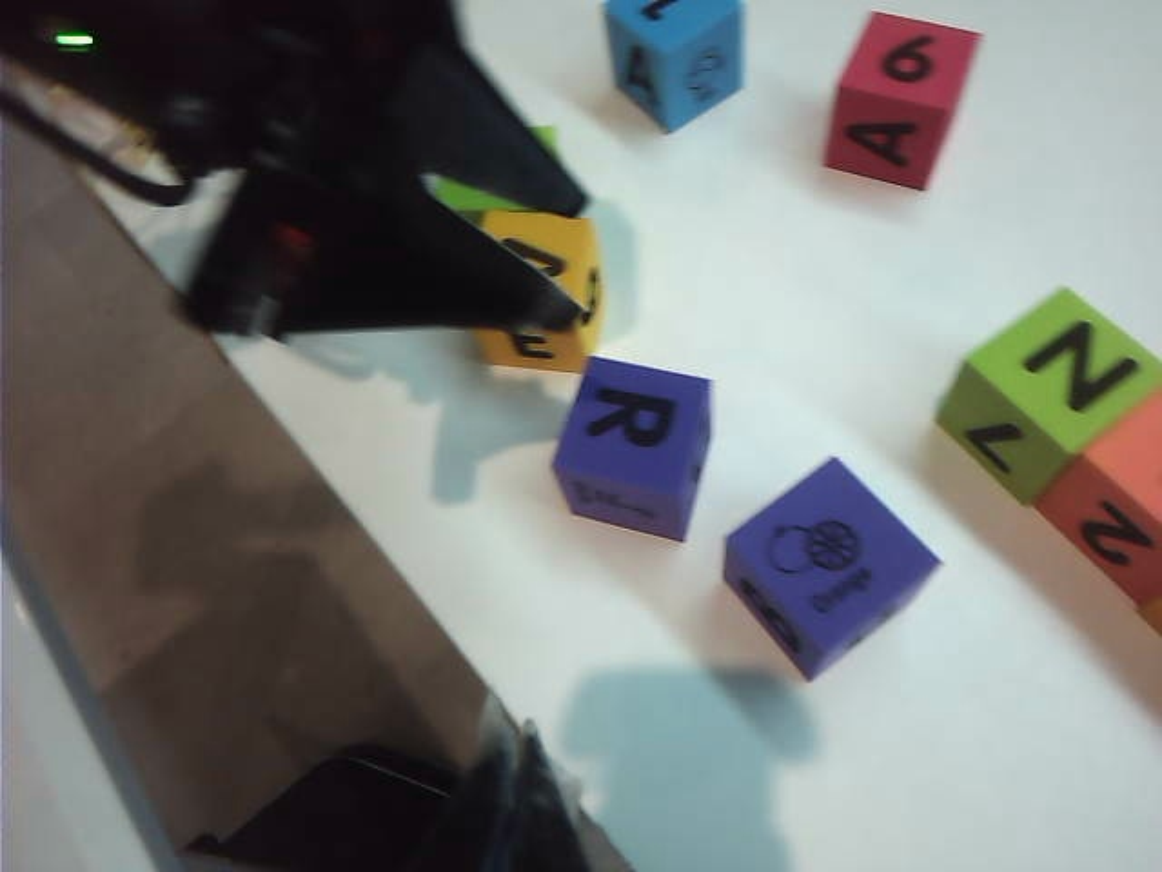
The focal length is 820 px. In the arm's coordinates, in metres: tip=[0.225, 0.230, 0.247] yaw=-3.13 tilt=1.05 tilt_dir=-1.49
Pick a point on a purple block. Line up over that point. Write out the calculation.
Purple block: at (825, 562)
Spot straight below the gripper: (647, 846)
Gap right in the picture: about 0.066 m
Gap up in the picture: about 0.085 m
Picture right, in the arm's axes = (cos(yaw), sin(yaw)) = (cos(-3.13), sin(-3.13)) = (-1.000, -0.012)
Picture up, in the arm's axes = (-sin(yaw), cos(yaw)) = (0.012, -1.000)
Move = gap right * picture right + gap up * picture up = 0.066 * (-1.000, -0.012) + 0.085 * (0.012, -1.000) = (-0.065, -0.086) m
New position = tip + move = (0.225, 0.230) + (-0.065, -0.086) = (0.160, 0.144) m
Length of the move = sqrt((-0.065)^2 + (-0.086)^2) = 0.108 m
Lined up already (within 0.02 m)? 0.108 >= 0.02, so no
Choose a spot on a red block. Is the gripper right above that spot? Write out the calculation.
Red block: at (1102, 500)
Spot straight below the gripper: (647, 846)
Gap right in the picture: about 0.163 m
Gap up in the picture: about 0.109 m
Picture right, in the arm's axes = (cos(yaw), sin(yaw)) = (cos(-3.13), sin(-3.13)) = (-1.000, -0.012)
Picture up, in the arm's axes = (-sin(yaw), cos(yaw)) = (0.012, -1.000)
Move = gap right * picture right + gap up * picture up = 0.163 * (-1.000, -0.012) + 0.109 * (0.012, -1.000) = (-0.162, -0.111) m
New position = tip + move = (0.225, 0.230) + (-0.162, -0.111) = (0.063, 0.119) m
Length of the move = sqrt((-0.162)^2 + (-0.111)^2) = 0.196 m
Lined up (within 0.02 m)? 0.196 >= 0.02, so no
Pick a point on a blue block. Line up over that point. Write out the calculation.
Blue block: at (676, 49)
Spot straight below the gripper: (647, 846)
Gap right in the picture: about 0.022 m
Gap up in the picture: about 0.341 m
Picture right, in the arm's axes = (cos(yaw), sin(yaw)) = (cos(-3.13), sin(-3.13)) = (-1.000, -0.012)
Picture up, in the arm's axes = (-sin(yaw), cos(yaw)) = (0.012, -1.000)
Move = gap right * picture right + gap up * picture up = 0.022 * (-1.000, -0.012) + 0.341 * (0.012, -1.000) = (-0.018, -0.341) m
New position = tip + move = (0.225, 0.230) + (-0.018, -0.341) = (0.207, -0.111) m
Length of the move = sqrt((-0.018)^2 + (-0.341)^2) = 0.341 m
Lined up already (within 0.02 m)? 0.341 >= 0.02, so no
